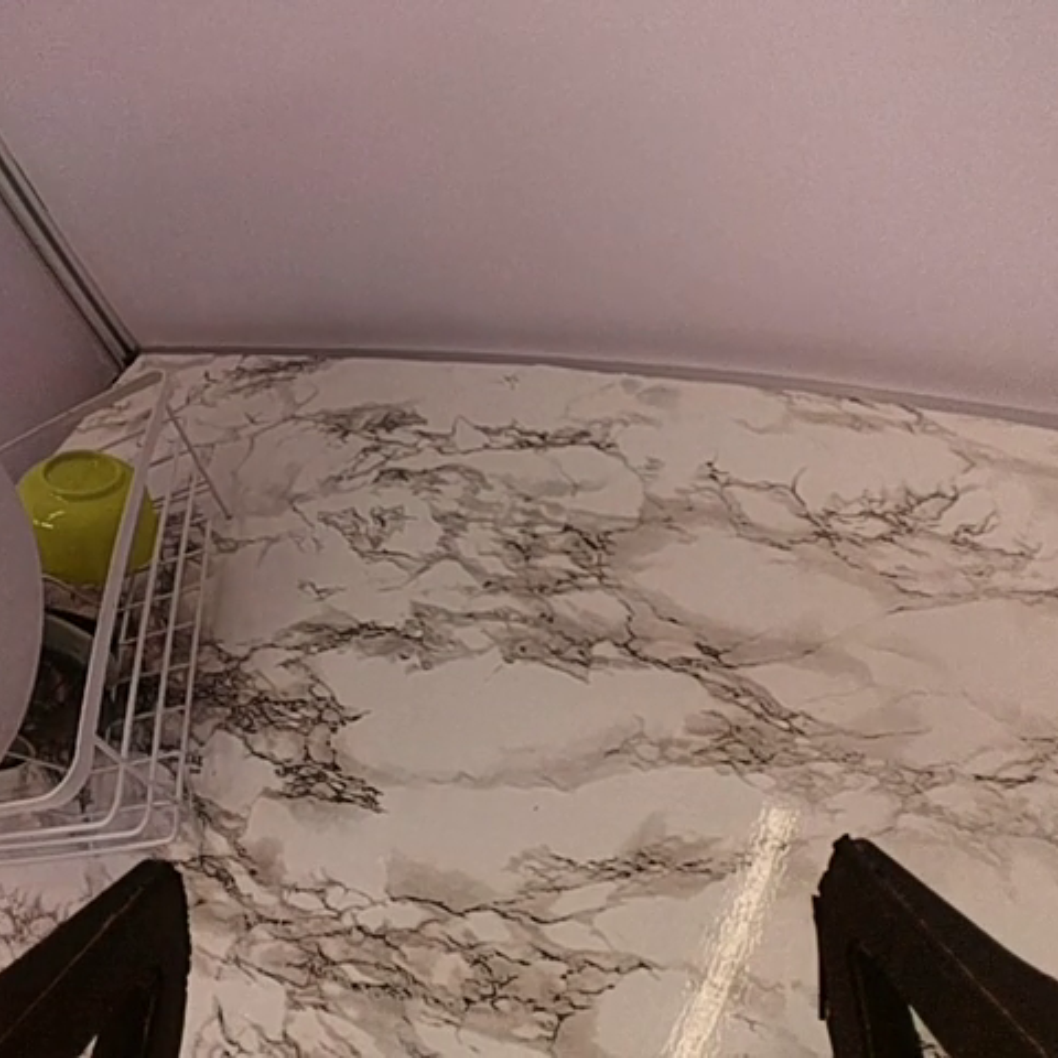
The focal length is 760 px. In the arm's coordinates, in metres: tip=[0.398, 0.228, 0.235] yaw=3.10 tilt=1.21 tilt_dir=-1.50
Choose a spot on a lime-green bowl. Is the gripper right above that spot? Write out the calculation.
Lime-green bowl: at (76, 490)
Where the gripper would land: (656, 1018)
Gap right in the image ≈ -0.314 m
Gap up in the image ≈ 0.290 m
Image right, in the arm's axes = (cos(yaw), sin(yaw)) = (cos(3.10), sin(3.10)) = (-0.999, 0.042)
Image up, in the arm's axes = (-sin(yaw), cos(yaw)) = (-0.042, -0.999)
Move = gap right * image right + gap up * image up = -0.314 * (-0.999, 0.042) + 0.290 * (-0.042, -0.999) = (0.302, -0.303) m
Target = tip + move = (0.398, 0.228) + (0.302, -0.303) = (0.700, -0.075) m
Distance to move = sqrt(0.302^2 + (-0.303)^2) = 0.428 m
Lined up (within 0.02 m)? 0.428 >= 0.02, so no
